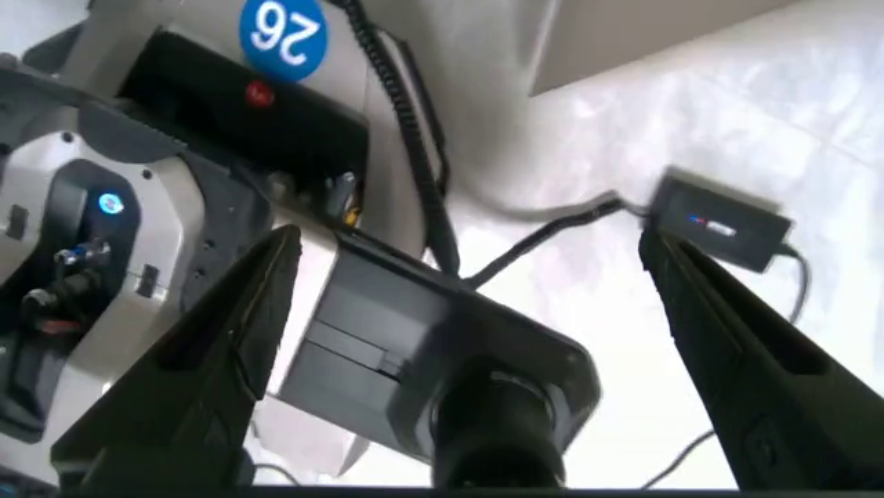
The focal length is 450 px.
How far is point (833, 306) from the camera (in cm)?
79.5
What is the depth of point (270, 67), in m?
0.497
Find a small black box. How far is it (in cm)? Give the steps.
Position in the image: (720, 220)
Edges: (652, 196), (786, 246)
Apparent span = sqrt((786 - 652)**2 + (246 - 196)**2) = 143 px
Actual span ~ 22.0 cm
Distance = focal length * actual span / apparent span = 450 * 22.0 / 143 = 69.2 cm
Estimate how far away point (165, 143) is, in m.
0.333
